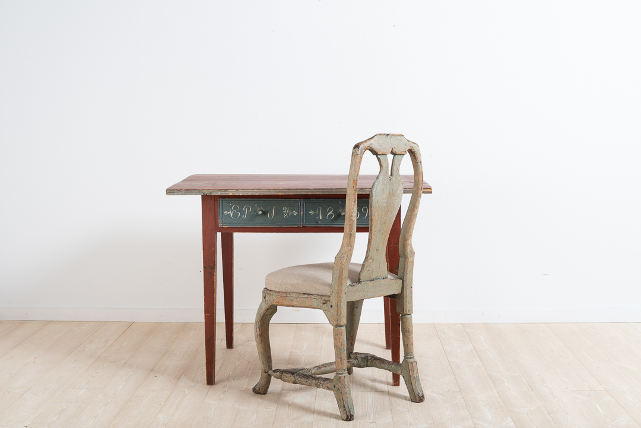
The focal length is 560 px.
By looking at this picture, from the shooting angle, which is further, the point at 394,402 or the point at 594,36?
the point at 594,36

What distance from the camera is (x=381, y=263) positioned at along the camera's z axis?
206cm

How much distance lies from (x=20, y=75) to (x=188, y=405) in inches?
85.2

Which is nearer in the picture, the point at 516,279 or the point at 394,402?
the point at 394,402

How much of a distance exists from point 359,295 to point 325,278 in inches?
5.5

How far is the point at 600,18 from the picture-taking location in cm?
306

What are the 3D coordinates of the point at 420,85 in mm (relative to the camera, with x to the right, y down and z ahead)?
(558, -718, 3096)

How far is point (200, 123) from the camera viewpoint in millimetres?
3139

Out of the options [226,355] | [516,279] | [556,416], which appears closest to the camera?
[556,416]

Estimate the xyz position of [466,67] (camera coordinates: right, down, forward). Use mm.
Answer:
(813, -815, 3086)

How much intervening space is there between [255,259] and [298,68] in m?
1.11

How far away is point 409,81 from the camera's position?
310 centimetres

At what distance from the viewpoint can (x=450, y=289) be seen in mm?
3234

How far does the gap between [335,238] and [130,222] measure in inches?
46.7

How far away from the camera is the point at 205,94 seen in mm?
3127

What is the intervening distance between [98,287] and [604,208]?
2.97 metres

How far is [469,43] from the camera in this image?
10.1 ft

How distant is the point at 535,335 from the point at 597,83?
1.44 meters

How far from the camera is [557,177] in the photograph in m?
3.16

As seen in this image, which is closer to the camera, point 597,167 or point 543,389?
point 543,389

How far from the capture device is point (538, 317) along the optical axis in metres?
3.23

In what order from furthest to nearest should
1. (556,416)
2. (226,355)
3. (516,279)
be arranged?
(516,279)
(226,355)
(556,416)

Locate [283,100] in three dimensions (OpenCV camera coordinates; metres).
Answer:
(-0.21, -0.64, 3.12)
